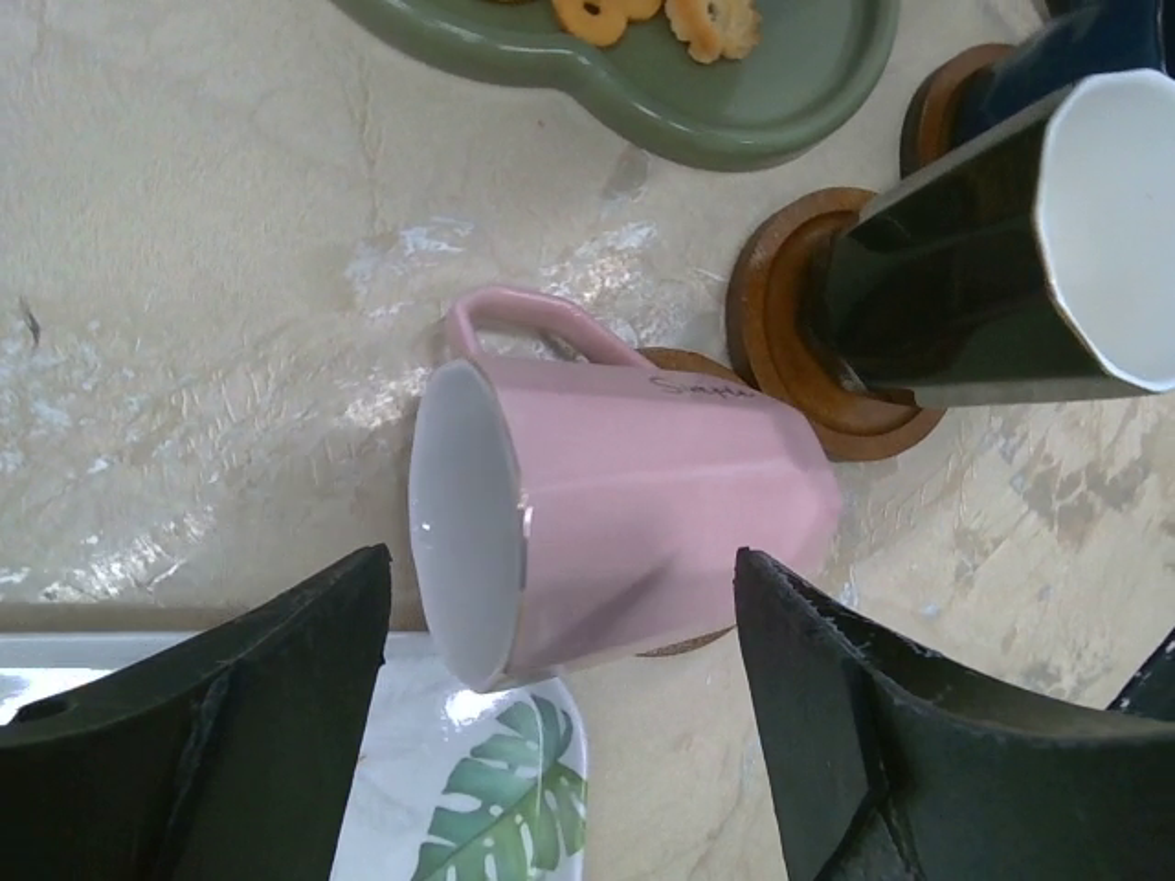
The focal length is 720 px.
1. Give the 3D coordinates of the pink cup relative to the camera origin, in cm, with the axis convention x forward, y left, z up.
(15.4, 0.3, -1.1)
